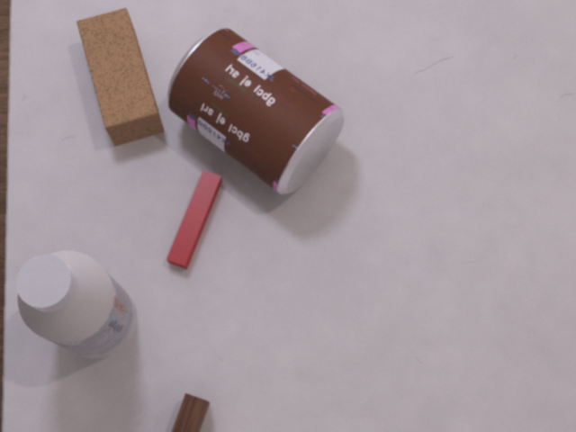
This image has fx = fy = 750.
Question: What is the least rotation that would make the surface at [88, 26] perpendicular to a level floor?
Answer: 90°

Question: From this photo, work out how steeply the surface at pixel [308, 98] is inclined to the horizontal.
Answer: 32°

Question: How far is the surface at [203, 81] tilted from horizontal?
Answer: 26°

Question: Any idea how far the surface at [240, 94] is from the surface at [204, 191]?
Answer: 0.08 m

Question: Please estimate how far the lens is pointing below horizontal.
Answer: 72°

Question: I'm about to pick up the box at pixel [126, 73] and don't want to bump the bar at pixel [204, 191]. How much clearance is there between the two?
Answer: 0.05 m

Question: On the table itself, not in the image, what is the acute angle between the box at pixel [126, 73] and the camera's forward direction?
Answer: 18°

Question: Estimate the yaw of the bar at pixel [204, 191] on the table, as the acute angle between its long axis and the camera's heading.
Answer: 19°

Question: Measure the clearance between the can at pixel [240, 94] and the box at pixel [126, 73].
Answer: 0.01 m

